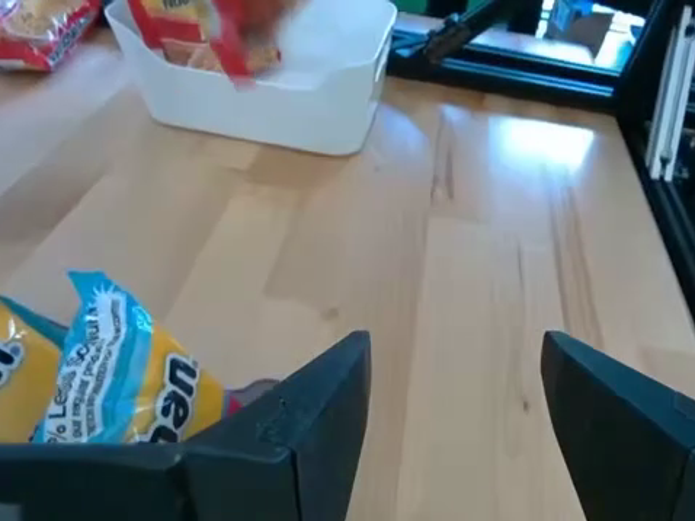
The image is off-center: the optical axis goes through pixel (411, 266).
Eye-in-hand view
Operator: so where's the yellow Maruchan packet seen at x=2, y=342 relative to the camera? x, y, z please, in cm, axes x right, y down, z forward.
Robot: (-12.2, 2.3, 13.9)
